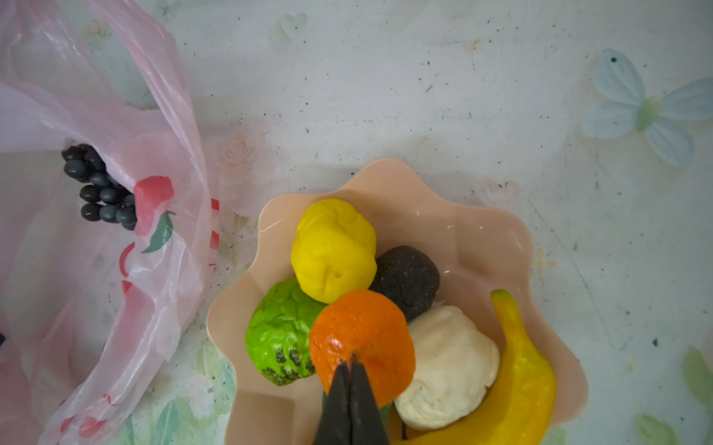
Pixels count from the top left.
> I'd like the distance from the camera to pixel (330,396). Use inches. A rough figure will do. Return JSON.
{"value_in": 3}
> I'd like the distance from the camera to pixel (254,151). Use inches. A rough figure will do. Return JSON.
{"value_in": 11}
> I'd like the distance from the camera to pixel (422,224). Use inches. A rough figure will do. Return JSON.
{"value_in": 8}
